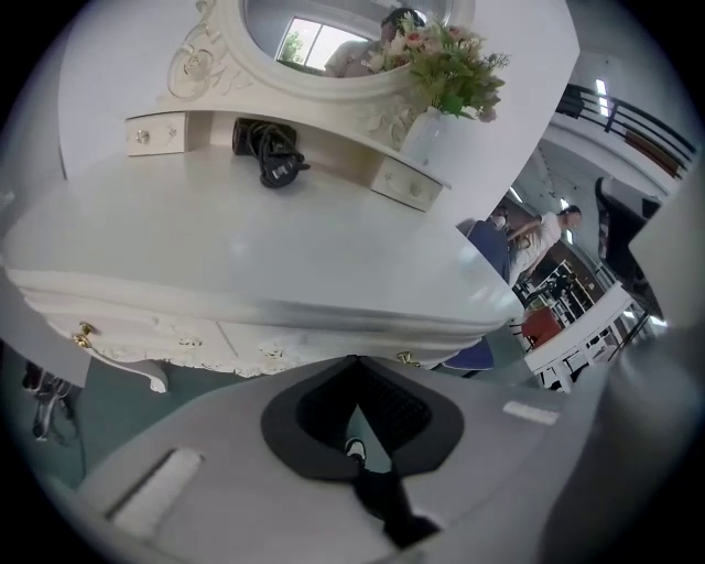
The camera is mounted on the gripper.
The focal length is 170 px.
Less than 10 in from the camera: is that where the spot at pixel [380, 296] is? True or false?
true
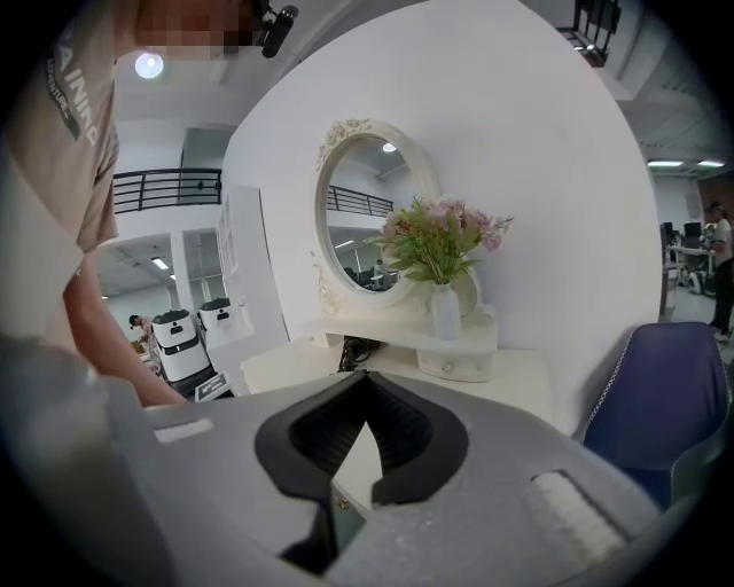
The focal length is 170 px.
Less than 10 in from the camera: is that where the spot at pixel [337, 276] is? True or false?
false
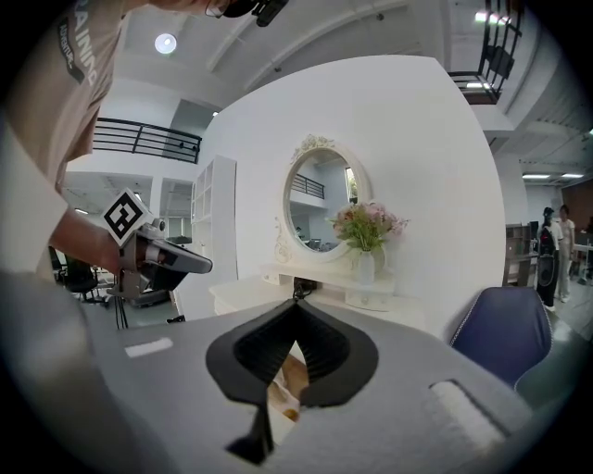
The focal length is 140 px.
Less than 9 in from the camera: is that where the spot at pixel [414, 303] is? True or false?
false
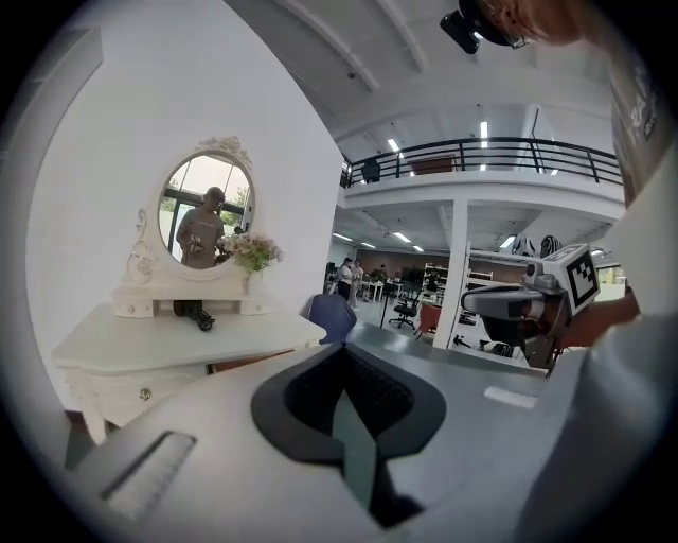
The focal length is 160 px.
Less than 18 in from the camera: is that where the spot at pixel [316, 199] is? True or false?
false
